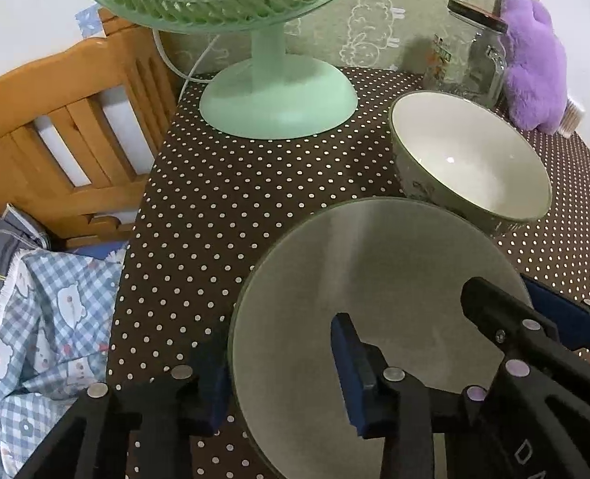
What's the depth to the deeper green-rimmed bowl at (x=470, y=156), in centimetres? Round it. Answer: 19
Give me the depth of the wide pale green bowl at (x=376, y=282). Answer in centimetres. Round it. Answer: 13
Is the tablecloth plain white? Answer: No, it isn't.
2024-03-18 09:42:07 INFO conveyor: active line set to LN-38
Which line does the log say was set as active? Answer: The log says the active line was set to LN-38.
Please tell me whether the spot at (x=490, y=121) or the spot at (x=333, y=117) is farther from the camera. Answer: spot at (x=333, y=117)
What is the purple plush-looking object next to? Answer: It is next to a clear glass jar.
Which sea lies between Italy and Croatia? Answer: The Adriatic Sea lies between Italy and Croatia.
How far into the scene is the green desk fan at (x=273, y=106), counting from the camera, in centimetres? Round it. Answer: 24
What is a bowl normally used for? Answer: A bowl is normally used for holding or serving food.
